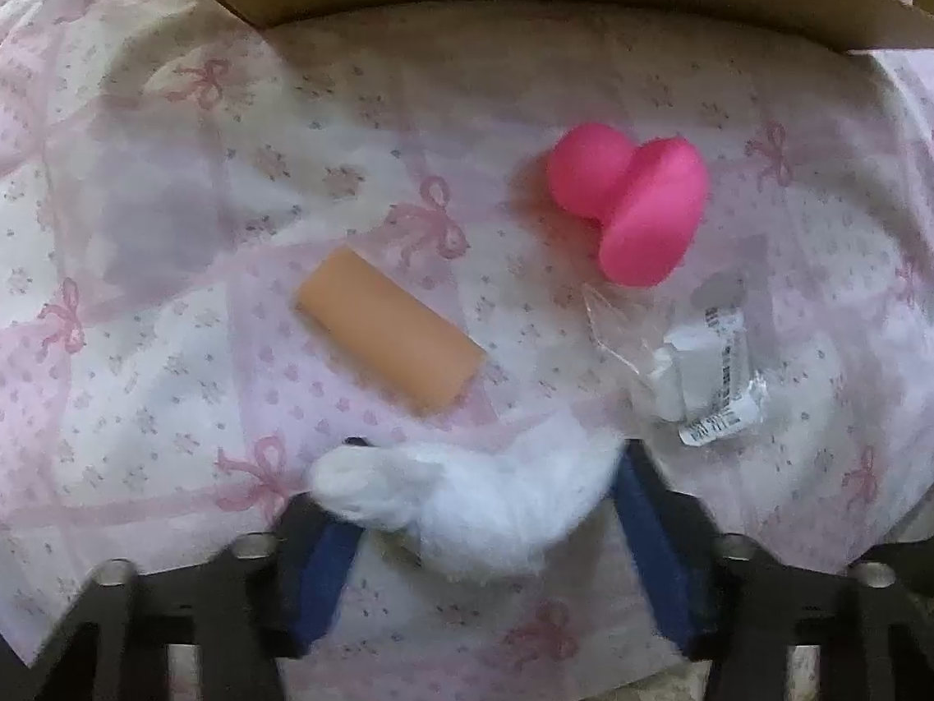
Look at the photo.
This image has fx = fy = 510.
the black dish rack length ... No black dish rack visible.
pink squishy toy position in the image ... (632, 204)
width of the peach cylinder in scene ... 0.024 m.
